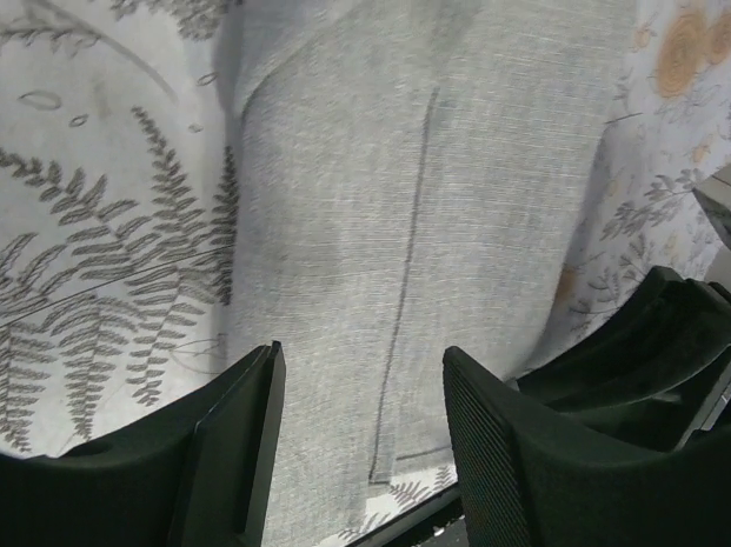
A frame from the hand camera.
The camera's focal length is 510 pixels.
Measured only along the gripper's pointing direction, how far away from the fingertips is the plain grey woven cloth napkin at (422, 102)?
3.4 in in the pointing direction.
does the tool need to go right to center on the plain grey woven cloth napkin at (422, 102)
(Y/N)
Y.
